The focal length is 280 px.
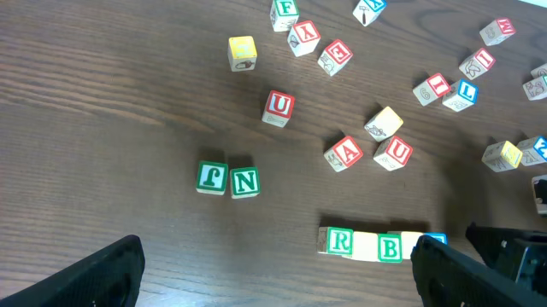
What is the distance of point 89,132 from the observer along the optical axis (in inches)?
12.09

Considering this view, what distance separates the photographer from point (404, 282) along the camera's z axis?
0.336 meters

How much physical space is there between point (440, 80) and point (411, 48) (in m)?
0.082

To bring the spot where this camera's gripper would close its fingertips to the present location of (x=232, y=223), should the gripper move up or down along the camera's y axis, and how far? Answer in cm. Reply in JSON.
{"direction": "down", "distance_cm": 4.5}

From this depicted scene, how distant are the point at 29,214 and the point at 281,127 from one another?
0.930ft

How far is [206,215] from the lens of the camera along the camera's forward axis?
1.016 ft

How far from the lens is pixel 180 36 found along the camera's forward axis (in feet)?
1.183

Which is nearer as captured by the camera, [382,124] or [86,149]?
[86,149]

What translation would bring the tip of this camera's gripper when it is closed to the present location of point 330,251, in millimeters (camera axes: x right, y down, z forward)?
(60, 71, 202)

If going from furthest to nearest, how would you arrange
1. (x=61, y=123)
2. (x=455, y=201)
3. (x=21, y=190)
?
(x=455, y=201) → (x=61, y=123) → (x=21, y=190)

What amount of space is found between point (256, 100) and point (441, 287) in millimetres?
311

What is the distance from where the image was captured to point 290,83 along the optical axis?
0.375m

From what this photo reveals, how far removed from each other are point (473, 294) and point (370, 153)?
1.056ft

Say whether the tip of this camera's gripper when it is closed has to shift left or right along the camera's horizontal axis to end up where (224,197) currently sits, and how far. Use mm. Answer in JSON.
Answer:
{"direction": "left", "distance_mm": 57}

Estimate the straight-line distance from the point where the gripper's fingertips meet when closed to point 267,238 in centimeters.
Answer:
23.0

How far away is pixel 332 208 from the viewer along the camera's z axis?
34.2 centimetres

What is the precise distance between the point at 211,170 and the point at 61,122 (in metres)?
0.178

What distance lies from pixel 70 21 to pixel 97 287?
1.260 feet

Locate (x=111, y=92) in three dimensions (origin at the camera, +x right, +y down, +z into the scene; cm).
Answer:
(-19.2, -7.2, 32.3)

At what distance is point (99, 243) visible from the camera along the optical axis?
281 mm

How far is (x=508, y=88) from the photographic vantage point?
458 mm

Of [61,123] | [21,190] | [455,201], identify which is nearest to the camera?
[21,190]

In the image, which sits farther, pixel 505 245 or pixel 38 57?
pixel 38 57

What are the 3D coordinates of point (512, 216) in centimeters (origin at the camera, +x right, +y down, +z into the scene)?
(34.0, 8.9, 39.3)

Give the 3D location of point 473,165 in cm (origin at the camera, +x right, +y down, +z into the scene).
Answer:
(28.9, 1.6, 40.2)

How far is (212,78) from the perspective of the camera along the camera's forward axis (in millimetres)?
354
